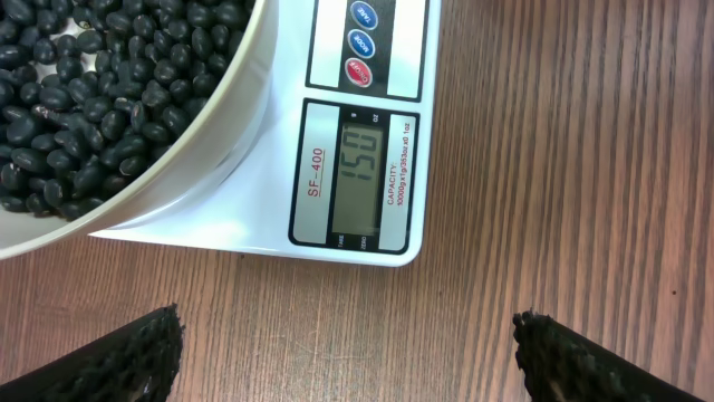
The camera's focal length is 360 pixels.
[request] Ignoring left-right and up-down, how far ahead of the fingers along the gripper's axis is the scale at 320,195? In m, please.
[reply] About 0.080 m
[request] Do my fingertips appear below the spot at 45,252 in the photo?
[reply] Yes
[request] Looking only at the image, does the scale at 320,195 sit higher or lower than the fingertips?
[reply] Higher
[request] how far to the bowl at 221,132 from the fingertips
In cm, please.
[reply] About 6.5 cm
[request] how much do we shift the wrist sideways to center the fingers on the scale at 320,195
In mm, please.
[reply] 17 mm to the left
